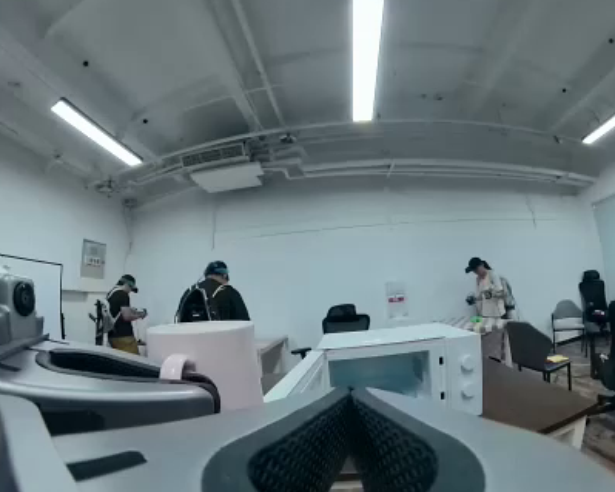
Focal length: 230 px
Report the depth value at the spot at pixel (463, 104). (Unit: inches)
103.1 inches.
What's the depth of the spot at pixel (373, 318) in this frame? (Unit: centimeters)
278.0 centimeters.
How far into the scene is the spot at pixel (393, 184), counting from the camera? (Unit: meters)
3.162 meters.
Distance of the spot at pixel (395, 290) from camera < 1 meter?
No.
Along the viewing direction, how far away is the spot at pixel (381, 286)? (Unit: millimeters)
2860 millimeters.
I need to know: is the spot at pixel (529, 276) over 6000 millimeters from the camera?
No.
